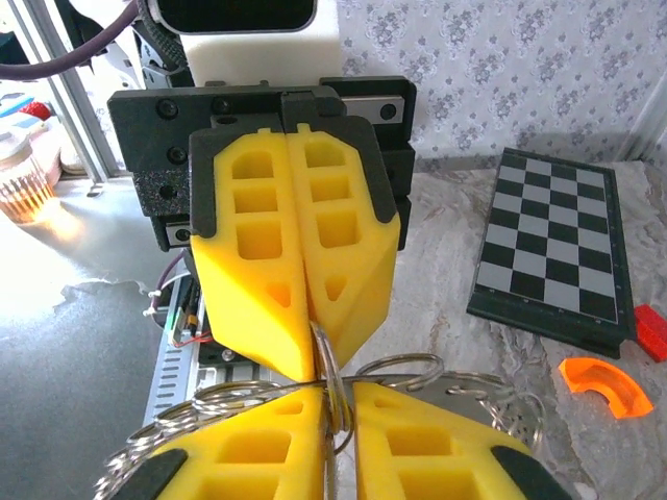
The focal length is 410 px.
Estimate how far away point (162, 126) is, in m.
0.127
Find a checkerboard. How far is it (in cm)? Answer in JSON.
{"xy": [552, 278], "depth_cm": 50.6}
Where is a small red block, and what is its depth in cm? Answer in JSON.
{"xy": [649, 333], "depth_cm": 46.7}
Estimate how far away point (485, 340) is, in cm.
49.0
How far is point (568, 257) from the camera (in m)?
0.531
